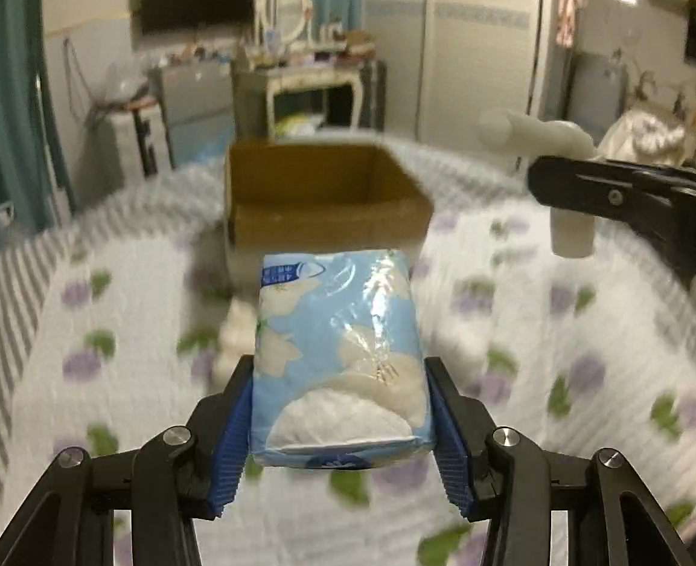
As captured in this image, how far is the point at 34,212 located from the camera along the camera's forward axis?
1497 millimetres

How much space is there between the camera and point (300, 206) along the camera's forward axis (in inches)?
20.77

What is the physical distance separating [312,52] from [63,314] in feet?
7.41

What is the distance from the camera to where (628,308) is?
33.3cm

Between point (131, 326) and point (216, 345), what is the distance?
0.322 ft

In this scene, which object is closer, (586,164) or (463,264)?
(586,164)

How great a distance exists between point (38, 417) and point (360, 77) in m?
2.49

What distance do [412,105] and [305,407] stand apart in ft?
9.15

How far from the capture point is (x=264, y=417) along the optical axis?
0.300 ft

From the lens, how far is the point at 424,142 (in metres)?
2.58

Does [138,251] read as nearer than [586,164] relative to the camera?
No

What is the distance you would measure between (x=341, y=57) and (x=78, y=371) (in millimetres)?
2374

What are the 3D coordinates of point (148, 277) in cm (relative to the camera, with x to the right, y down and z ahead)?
(-23.2, -0.5, 39.1)

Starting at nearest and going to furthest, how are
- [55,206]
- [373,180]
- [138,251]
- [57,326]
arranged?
[57,326]
[138,251]
[373,180]
[55,206]

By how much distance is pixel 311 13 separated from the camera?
80.81 inches

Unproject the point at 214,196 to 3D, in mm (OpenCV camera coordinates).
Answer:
(-204, -132, 535)

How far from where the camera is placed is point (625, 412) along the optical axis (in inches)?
10.08

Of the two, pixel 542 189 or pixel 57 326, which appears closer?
pixel 542 189

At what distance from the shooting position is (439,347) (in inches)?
11.94

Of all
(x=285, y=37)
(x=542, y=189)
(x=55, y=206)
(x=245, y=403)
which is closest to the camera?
(x=245, y=403)

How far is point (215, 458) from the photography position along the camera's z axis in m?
0.07

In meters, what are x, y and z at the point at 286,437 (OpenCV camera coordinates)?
(-0.015, 0.039, 0.088)

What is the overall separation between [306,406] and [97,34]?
218.3 cm
